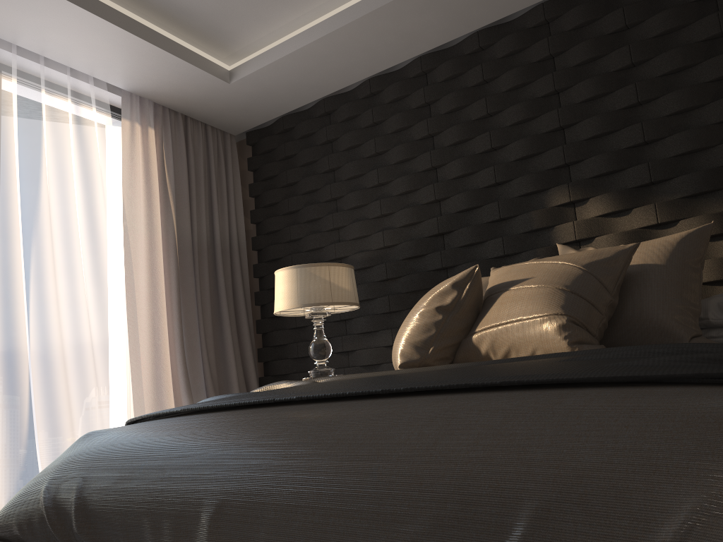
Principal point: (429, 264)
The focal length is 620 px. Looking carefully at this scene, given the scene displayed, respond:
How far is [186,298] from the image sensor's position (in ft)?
13.0

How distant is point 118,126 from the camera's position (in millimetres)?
4209

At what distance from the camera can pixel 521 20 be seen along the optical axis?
11.1ft

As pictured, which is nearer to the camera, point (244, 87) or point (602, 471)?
point (602, 471)

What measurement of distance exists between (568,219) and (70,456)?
2.37 m

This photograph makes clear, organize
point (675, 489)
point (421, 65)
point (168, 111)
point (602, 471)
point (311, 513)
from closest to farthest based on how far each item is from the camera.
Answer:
point (675, 489)
point (602, 471)
point (311, 513)
point (421, 65)
point (168, 111)

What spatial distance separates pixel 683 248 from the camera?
2.27 metres

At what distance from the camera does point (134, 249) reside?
3686mm

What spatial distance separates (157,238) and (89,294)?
0.53 m

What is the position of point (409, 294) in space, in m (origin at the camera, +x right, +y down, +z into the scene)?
(-0.12, 0.18, 3.67)

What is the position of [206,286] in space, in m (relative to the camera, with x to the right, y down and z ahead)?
(-1.48, 0.14, 4.12)

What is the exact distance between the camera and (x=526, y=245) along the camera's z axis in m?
3.26

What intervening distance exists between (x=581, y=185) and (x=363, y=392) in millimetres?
2116

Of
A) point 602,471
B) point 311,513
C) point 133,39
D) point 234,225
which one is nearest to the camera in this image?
point 602,471

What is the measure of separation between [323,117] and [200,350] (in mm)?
1727

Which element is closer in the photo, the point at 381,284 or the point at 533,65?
the point at 533,65

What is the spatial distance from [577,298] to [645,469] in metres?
1.30

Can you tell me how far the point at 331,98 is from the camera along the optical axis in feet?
13.6

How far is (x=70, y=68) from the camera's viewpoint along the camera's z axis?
357 centimetres

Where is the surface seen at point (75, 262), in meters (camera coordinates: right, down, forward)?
(-1.91, -0.01, 3.35)

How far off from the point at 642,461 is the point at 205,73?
3.60m

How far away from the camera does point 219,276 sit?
165 inches
